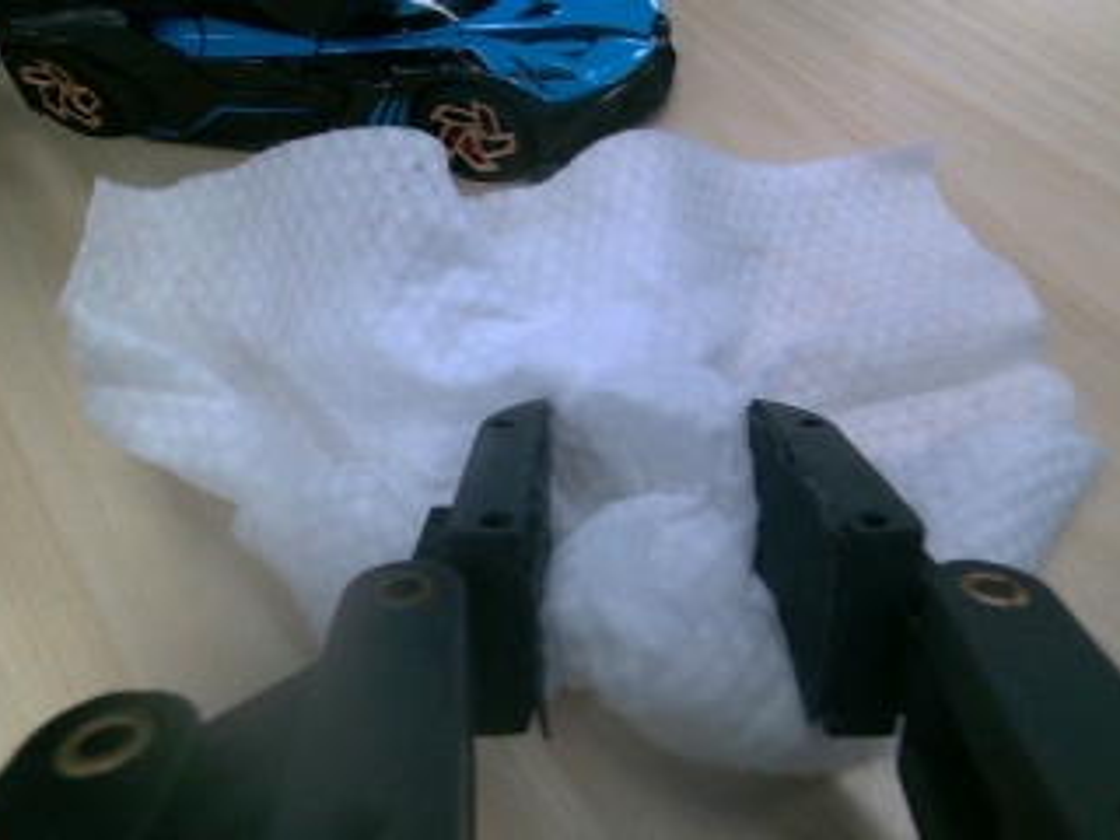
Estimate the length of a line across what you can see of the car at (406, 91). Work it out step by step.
Physical size ≈ 13.6 cm
Endpoints: (22, 91), (666, 91)
Apparent size = 666 - 22 = 644 px
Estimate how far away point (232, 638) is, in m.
0.106
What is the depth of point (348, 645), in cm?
6.1
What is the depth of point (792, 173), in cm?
13.9
